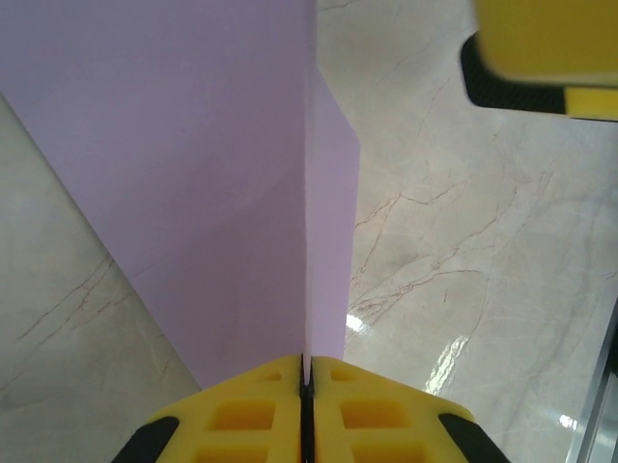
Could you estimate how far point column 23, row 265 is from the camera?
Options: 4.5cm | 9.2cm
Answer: 9.2cm
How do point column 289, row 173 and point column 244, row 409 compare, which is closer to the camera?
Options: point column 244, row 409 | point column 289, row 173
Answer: point column 244, row 409
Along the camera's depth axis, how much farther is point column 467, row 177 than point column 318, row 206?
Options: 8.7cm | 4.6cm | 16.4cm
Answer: 4.6cm
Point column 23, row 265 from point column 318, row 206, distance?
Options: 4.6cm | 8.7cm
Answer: 8.7cm
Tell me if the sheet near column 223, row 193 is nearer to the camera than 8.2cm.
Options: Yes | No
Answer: No
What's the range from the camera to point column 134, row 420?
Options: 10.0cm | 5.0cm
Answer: 10.0cm
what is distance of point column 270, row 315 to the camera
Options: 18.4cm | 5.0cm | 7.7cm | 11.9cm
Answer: 11.9cm
